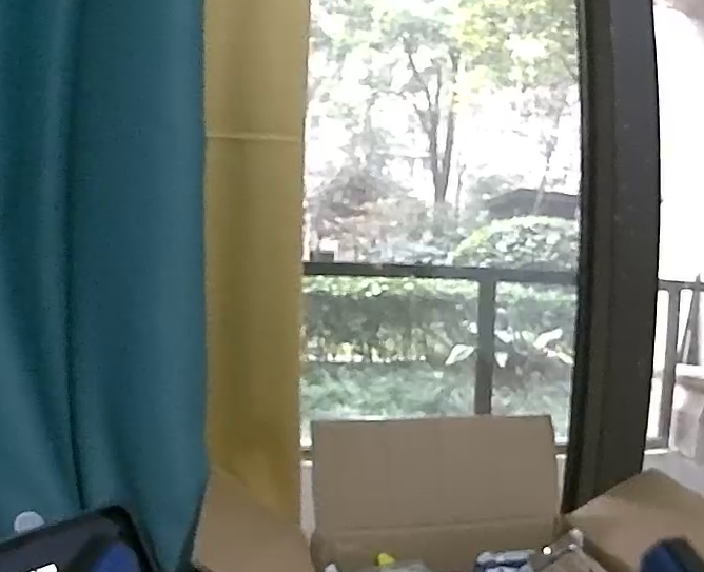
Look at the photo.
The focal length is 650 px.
**Question:** Depth to the spot at <129, 397>, please. Answer in a sentence.
**Answer:** Its depth is about 19.3 in.

**Question:** Let me know the depth of the spot at <624, 332>. Tell me briefly.
**Answer:** Close to 24.3 in.

**Question:** The spot at <368, 83> and the spot at <414, 179>: distance? Tell me briefly.
**Answer:** ~4.5 in

**Question:** From this vantage point, how far off is the spot at <215, 367>? Tell me briefly.
**Answer:** 20.8 in or so.

**Question:** Is the spot at <464, 363> out past 70 in from the camera?
**Answer:** No.

**Question:** What is the direct line distance between the spot at <129, 397> and the spot at <196, 301>? Answer in a sentence.
**Answer:** The distance is about 3.8 in.

**Question:** Verify: the spot at <196, 301> has smaller depth from the camera than the spot at <368, 83>.
**Answer:** Yes.

**Question:** How far away from the viewer does the spot at <414, 179> sit? Tell me briefly.
**Answer:** About 26.4 in.

